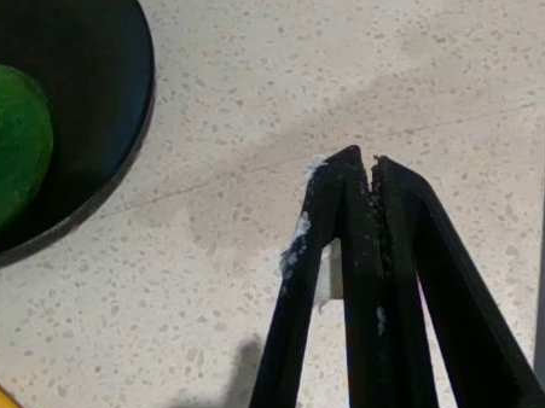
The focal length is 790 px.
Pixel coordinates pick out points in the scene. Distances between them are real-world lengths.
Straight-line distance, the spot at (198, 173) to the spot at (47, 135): 0.07 m.
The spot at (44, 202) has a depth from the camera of 0.37 m.
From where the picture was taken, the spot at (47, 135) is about 0.35 m away.
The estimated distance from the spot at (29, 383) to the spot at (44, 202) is 0.08 m.
